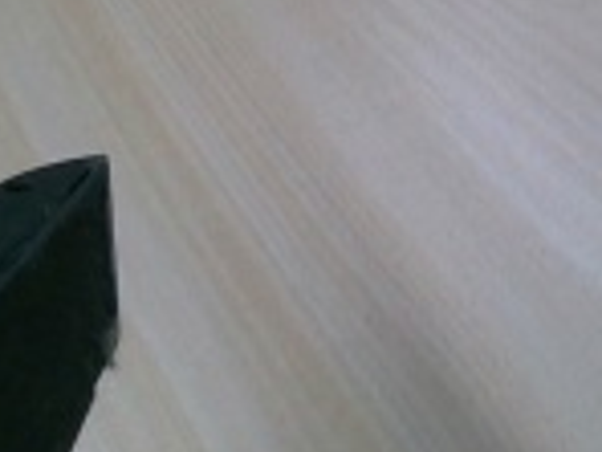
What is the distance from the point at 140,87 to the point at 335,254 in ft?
0.228

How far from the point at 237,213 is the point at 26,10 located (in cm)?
9.2

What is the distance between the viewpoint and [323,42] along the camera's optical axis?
21.7cm

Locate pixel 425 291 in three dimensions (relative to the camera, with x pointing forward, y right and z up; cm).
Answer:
(18.3, 2.6, -1.3)

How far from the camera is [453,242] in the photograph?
7.35 inches

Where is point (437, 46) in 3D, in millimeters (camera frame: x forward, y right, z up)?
(210, 33, 44)

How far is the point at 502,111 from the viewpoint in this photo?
19.9cm

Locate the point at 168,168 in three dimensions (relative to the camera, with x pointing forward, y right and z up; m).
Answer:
(0.209, -0.030, 0.014)

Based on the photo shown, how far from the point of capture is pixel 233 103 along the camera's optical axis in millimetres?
214

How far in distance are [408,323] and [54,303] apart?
109 mm

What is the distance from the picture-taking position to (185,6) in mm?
231

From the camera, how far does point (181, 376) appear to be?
0.185m

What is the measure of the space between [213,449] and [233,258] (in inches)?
1.59

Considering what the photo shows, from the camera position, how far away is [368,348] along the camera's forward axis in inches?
7.10

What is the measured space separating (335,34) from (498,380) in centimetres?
9.5

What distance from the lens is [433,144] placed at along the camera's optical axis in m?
0.198

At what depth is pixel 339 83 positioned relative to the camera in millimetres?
211

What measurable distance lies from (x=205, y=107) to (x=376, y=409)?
8.4 centimetres
